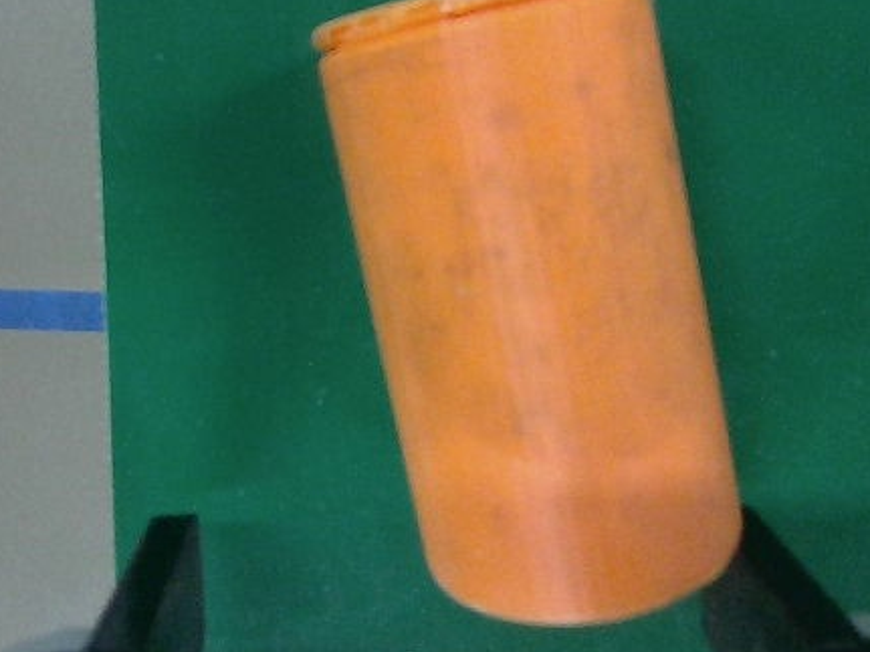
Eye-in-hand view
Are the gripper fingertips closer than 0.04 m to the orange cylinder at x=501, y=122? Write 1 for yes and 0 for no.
0
